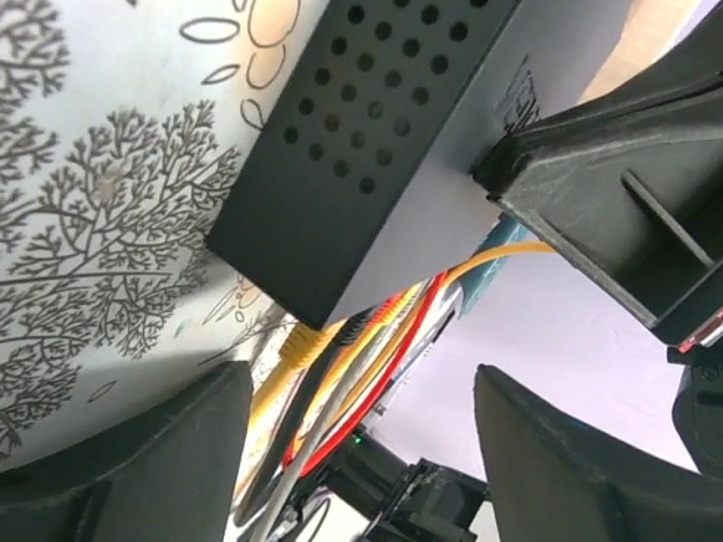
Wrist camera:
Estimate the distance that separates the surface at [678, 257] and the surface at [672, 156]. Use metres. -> roughly 0.035 m
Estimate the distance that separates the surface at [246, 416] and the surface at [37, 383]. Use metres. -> roughly 0.073 m
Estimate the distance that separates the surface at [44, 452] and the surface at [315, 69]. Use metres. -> roughly 0.076 m
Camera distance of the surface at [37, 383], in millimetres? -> The depth is 82 mm.
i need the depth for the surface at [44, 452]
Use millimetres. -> Maybe 94 mm.
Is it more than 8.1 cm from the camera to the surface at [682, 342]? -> Yes.
